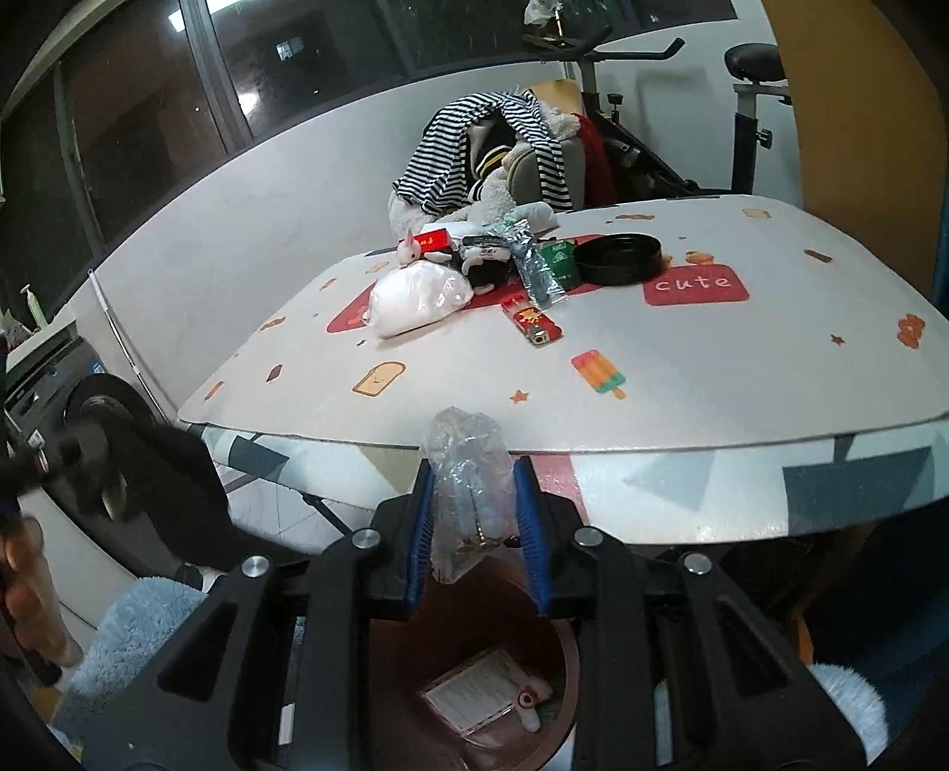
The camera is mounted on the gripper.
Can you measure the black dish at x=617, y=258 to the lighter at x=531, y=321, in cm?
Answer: That's roughly 12.0 cm.
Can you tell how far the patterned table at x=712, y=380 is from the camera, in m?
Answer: Its depth is about 0.183 m.
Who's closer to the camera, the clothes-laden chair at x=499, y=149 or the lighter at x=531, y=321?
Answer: The lighter is nearer the lens.
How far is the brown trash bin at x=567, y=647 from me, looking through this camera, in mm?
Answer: Approximately 222 mm.
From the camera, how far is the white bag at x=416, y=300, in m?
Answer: Depth: 0.340 m.
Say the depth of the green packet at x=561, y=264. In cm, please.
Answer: The depth is 32.1 cm.
